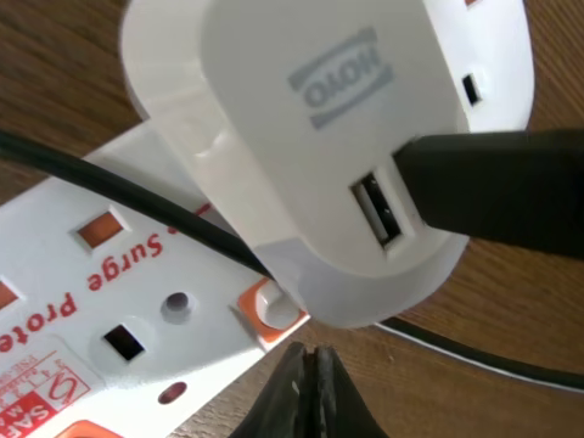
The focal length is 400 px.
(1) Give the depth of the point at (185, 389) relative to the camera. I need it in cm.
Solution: Close to 9.4 centimetres.
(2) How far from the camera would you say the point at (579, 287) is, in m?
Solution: Its depth is about 0.198 metres.
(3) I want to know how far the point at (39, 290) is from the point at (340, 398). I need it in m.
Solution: roughly 0.059 metres
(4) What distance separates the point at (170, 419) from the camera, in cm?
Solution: The depth is 9.5 centimetres.
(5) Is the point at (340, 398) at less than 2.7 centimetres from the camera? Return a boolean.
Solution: False
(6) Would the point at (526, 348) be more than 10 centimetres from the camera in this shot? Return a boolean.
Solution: True
